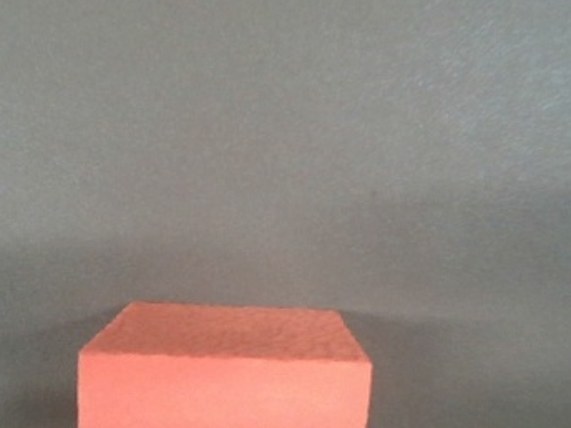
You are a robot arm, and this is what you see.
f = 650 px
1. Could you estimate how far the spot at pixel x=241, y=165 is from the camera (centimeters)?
Close to 17.9 cm.
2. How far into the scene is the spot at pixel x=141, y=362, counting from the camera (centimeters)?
It's roughly 12.2 cm from the lens.
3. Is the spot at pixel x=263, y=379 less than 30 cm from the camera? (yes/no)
Yes
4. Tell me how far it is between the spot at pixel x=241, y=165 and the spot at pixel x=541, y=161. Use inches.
3.3 in or so.
